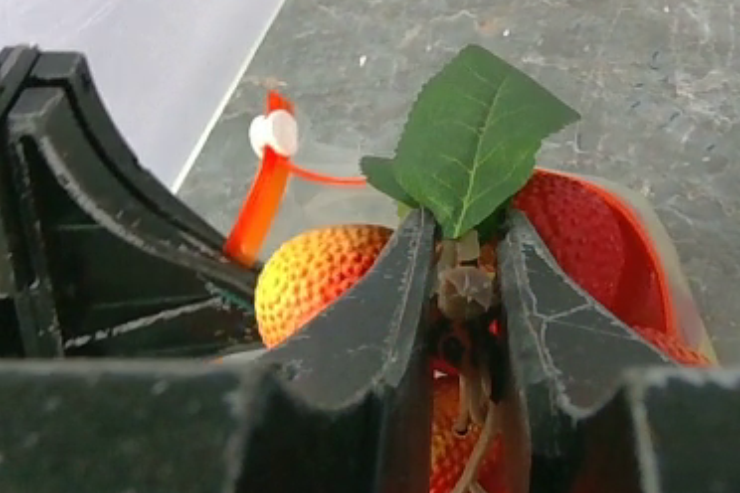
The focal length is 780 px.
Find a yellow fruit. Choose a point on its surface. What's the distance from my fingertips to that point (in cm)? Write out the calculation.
Where the fingertips would meet: pixel (467, 219), depth ≈ 14.9 cm
Yellow fruit: pixel (315, 267), depth ≈ 16.9 cm
Forward = object depth - fingertip depth = 16.9 - 14.9 = 2.0 cm
Right of the fingertips ≈ -3.3 cm
Down from the fingertips ≈ 1.3 cm
Total distance = √(forward² + right² + down²) = √(2.0² + (-3.3)² + 1.3²) = 4.1 cm
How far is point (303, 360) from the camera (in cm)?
7.8
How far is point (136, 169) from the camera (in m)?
0.244
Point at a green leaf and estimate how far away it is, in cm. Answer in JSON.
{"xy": [480, 120], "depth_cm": 15.7}
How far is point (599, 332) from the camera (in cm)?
8.8
